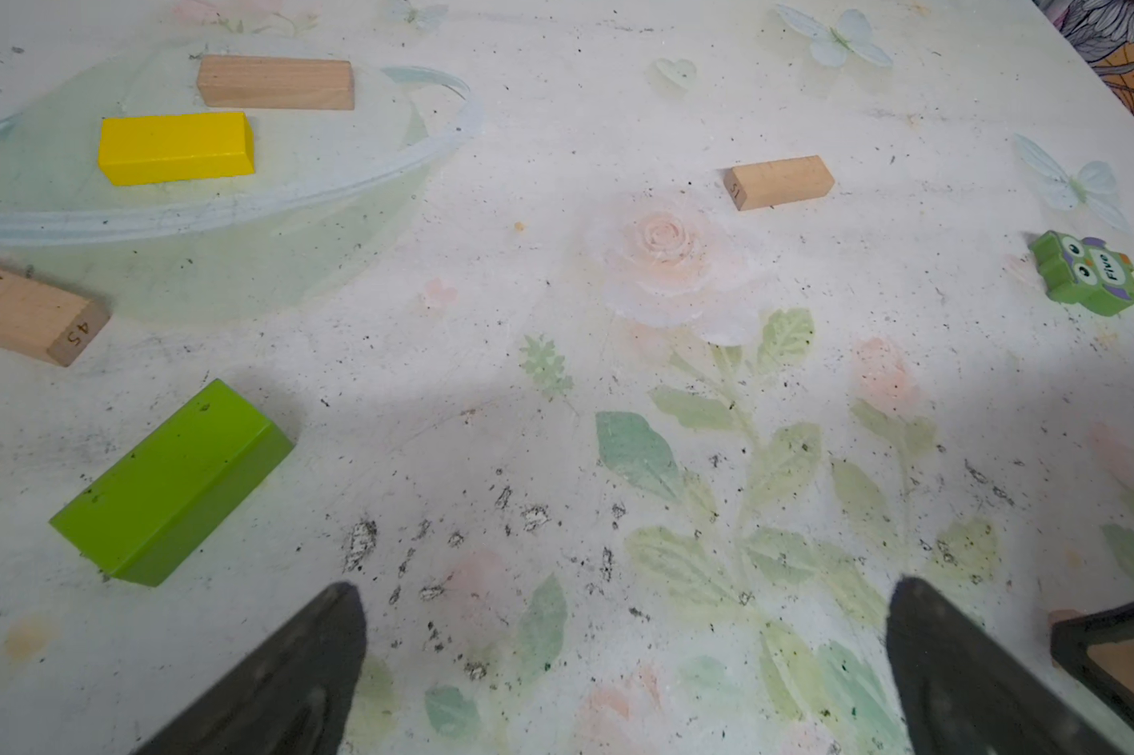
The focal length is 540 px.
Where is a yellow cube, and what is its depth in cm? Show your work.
Pixel: (150, 147)
Opposite edges: (173, 115), (177, 180)
Size in pixels = √((177 - 173)² + (180 - 115)²) = 65 px
Physical size ≈ 3.2 cm
Depth = focal length · physical size / size in pixels = 540 · 3.2 / 65 = 26.6 cm
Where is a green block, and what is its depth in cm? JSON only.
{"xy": [139, 520], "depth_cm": 18.1}
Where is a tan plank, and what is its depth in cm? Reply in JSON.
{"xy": [17, 310], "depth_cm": 21.7}
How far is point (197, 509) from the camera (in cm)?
19.2
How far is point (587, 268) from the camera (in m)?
0.309
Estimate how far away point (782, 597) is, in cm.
24.5
